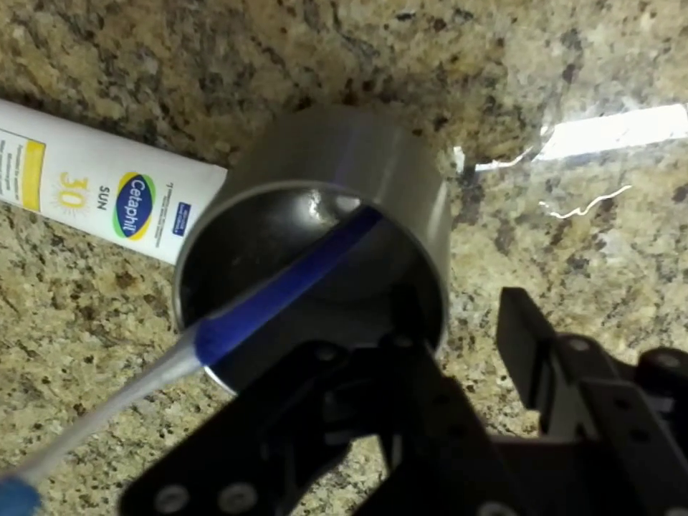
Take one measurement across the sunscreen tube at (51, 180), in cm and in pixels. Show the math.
Physical size: about 4.7 cm
Opposite edges: (41, 214), (70, 121)
Apparent size = sqrt((70 - 41)^2 + (214 - 121)^2) = 97 px
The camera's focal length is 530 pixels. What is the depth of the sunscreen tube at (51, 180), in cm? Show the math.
Depth = focal length * physical size / apparent size = 530 * 4.7 / 97 = 25.7 cm
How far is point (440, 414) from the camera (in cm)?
9.3
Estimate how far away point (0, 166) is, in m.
0.232
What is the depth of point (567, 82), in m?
0.216
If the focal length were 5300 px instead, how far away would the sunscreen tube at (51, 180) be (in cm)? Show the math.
Depth = focal length * physical size / apparent size = 5300 * 4.7 / 97 = 256.8 cm
